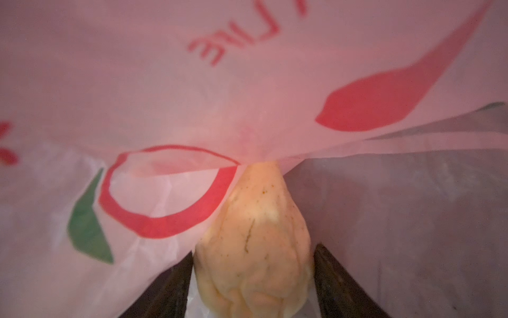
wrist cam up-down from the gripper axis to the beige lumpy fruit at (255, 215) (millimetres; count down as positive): -27
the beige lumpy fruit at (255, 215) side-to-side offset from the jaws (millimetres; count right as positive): 3
